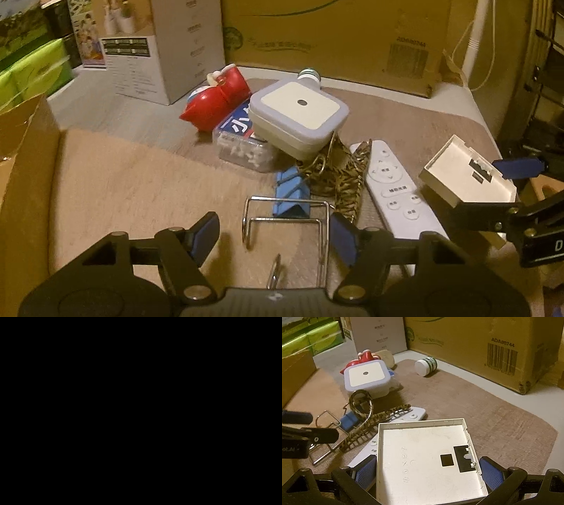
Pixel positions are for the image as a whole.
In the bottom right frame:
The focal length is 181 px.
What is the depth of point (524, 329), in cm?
20.3
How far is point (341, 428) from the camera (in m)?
0.24
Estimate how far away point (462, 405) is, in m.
0.26
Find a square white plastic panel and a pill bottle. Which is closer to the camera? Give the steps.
Square white plastic panel: pixel (425, 456), depth ≈ 14.4 cm
Pill bottle: pixel (426, 366), depth ≈ 31.3 cm
Depths: 14.4 < 31.3
Closer to the camera: square white plastic panel
